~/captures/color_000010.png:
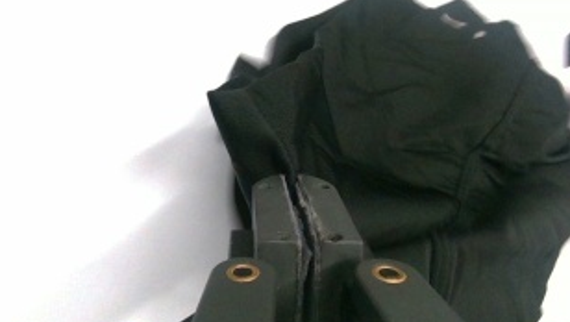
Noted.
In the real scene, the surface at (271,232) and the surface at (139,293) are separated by 11.3 centimetres, point to point.
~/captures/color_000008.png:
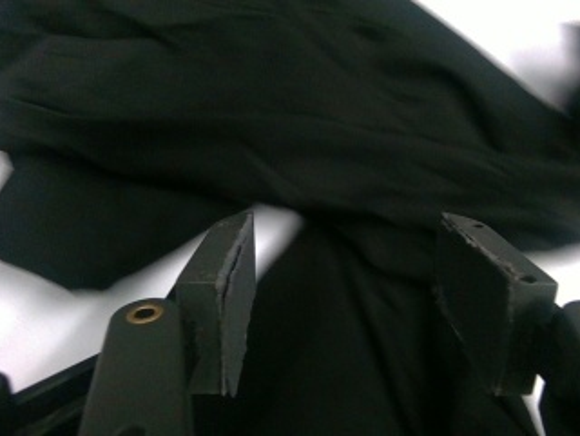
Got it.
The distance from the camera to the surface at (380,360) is 17.5 centimetres.
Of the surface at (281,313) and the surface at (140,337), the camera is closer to the surface at (140,337).
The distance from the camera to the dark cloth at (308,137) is 19.8 centimetres.
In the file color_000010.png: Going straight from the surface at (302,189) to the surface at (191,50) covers 17.6 centimetres.
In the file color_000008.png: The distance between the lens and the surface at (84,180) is 18.0 centimetres.
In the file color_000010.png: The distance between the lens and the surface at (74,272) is 16.5 centimetres.
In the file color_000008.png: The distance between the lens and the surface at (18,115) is 17.7 centimetres.
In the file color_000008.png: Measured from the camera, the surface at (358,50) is 23.0 centimetres away.
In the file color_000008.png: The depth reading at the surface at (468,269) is 8.7 centimetres.
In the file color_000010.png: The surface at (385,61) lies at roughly 22.0 centimetres from the camera.
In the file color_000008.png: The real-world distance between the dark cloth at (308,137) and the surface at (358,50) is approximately 7.4 centimetres.
